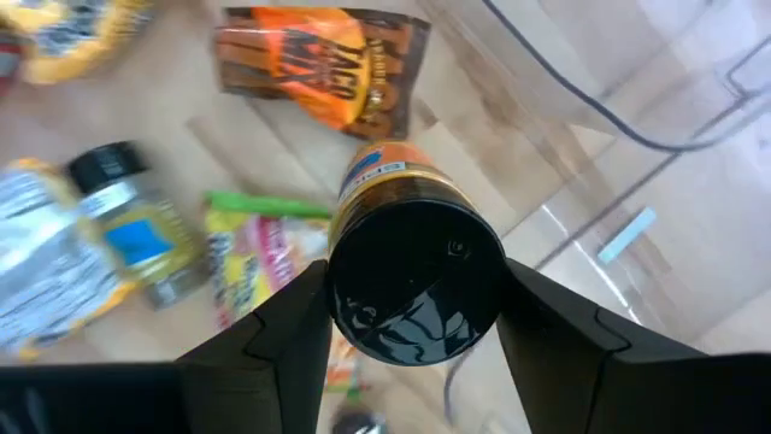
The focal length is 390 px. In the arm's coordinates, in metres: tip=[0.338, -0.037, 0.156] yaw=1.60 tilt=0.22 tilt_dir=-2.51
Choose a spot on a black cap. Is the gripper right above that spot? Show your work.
Black cap: at (416, 283)
Where the gripper would land: (421, 283)
Error right in the image ≈ -0.001 m
Error up in the image ≈ 0.005 m
Image right, in the arm's axes = (cos(yaw), sin(yaw)) = (cos(1.60), sin(1.60)) = (-0.029, 1.000)
Image up, in the arm's axes = (-sin(yaw), cos(yaw)) = (-1.000, -0.029)
Move = error right * image right + error up * image up = -0.001 * (-0.029, 1.000) + 0.005 * (-1.000, -0.029) = (-0.005, -0.001) m
Goal = tip + move = (0.338, -0.037) + (-0.005, -0.001) = (0.333, -0.038) m
Length of the move = sqrt((-0.005)^2 + (-0.001)^2) = 0.005 m
Lined up (within 0.02 m)? 0.005 < 0.02, so yes
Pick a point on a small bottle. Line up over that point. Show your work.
Small bottle: at (392, 175)
Where the gripper would land: (421, 283)
Error right in the image ≈ -0.009 m
Error up in the image ≈ 0.029 m
Image right, in the arm's axes = (cos(yaw), sin(yaw)) = (cos(1.60), sin(1.60)) = (-0.029, 1.000)
Image up, in the arm's axes = (-sin(yaw), cos(yaw)) = (-1.000, -0.029)
Move = error right * image right + error up * image up = -0.009 * (-0.029, 1.000) + 0.029 * (-1.000, -0.029) = (-0.029, -0.010) m
Goal = tip + move = (0.338, -0.037) + (-0.029, -0.010) = (0.309, -0.047) m
Length of the move = sqrt((-0.029)^2 + (-0.010)^2) = 0.031 m
Lined up to begin with (within 0.02 m)? 0.031 >= 0.02, so no
